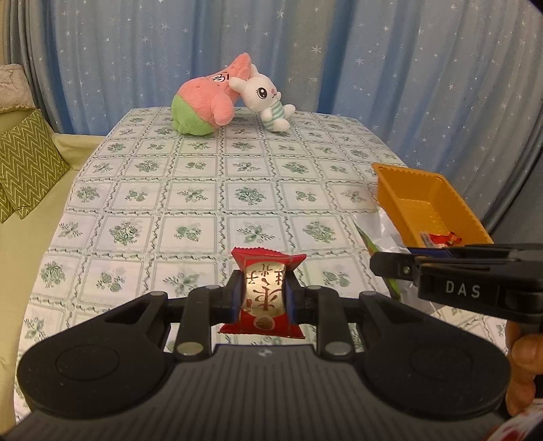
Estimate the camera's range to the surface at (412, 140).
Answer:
89.6 centimetres
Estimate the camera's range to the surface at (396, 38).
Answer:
65.9 centimetres
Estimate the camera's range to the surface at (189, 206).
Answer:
39.9 centimetres
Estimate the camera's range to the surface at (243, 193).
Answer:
44.2 centimetres
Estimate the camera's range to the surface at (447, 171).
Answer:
101.3 centimetres
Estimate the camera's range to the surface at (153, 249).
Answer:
32.8 centimetres
